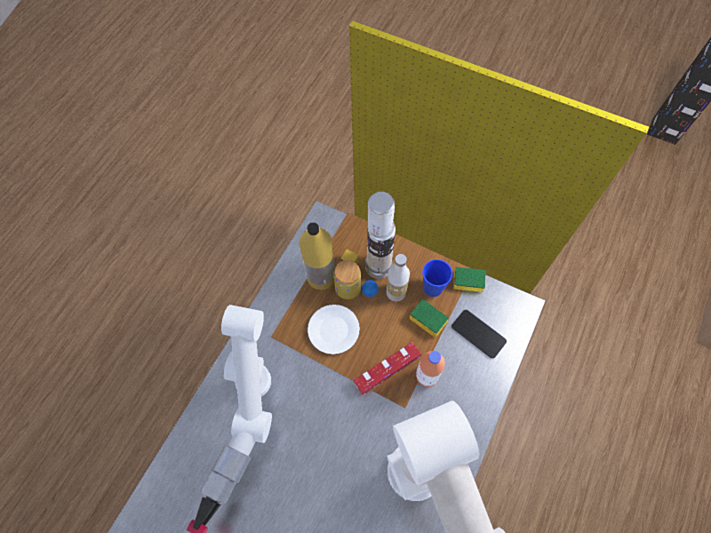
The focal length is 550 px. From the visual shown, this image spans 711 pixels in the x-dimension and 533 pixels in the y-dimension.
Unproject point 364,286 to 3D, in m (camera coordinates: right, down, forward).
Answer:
(0.028, 0.059, 1.635)

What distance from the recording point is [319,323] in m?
1.627

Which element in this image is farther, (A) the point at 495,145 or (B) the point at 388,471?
(A) the point at 495,145

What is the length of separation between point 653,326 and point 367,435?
169.9 cm

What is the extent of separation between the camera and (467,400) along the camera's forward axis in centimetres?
153.8

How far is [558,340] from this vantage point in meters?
2.516

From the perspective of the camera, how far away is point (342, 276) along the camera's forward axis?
5.118 ft

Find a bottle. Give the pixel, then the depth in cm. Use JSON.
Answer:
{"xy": [317, 257], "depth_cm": 147.5}

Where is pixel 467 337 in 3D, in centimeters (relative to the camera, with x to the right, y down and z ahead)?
(32.6, 20.5, 160.5)

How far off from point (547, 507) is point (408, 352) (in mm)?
1168

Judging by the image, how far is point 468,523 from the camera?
38.44 inches

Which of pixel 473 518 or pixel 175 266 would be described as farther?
pixel 175 266

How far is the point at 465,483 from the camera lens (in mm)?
977

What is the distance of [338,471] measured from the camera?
1464 mm

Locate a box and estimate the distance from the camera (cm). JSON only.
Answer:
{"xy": [387, 368], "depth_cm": 154.0}

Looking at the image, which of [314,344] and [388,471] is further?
[314,344]

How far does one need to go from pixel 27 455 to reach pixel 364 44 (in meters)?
2.149

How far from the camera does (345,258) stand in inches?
65.78

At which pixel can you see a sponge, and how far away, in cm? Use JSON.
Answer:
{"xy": [428, 318], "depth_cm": 159.4}

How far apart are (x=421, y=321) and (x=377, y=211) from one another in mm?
397
